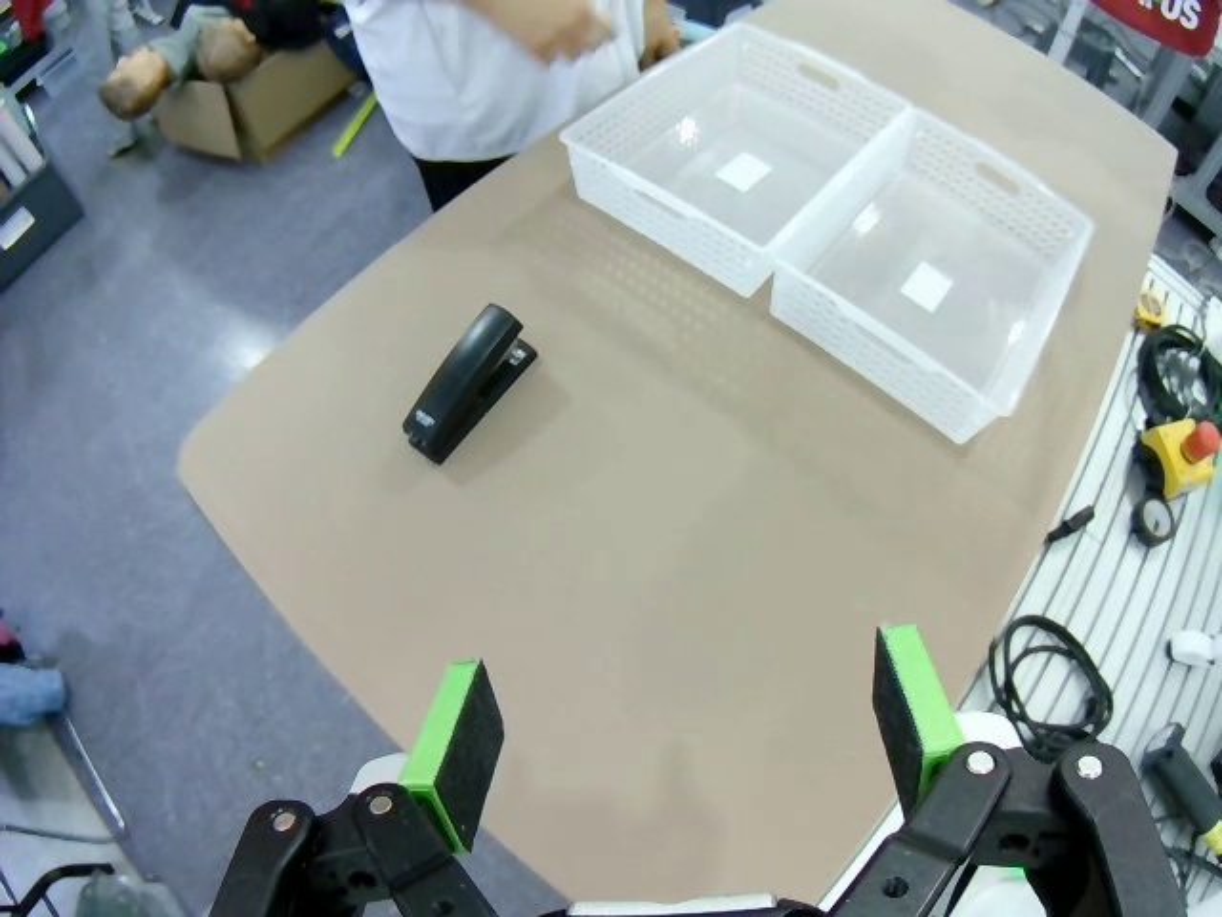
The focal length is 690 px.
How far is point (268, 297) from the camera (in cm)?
173.4
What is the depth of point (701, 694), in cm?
43.9
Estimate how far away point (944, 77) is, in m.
0.728
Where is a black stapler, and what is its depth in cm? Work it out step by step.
Location: (489, 358)
Endpoints: (413, 444), (519, 323)
Apparent size = √((519 - 413)² + (444 - 323)²) = 161 px
True size ≈ 11.5 cm
Distance from the camera = focal length · true size / apparent size = 690 · 11.5 / 161 = 49.3 cm
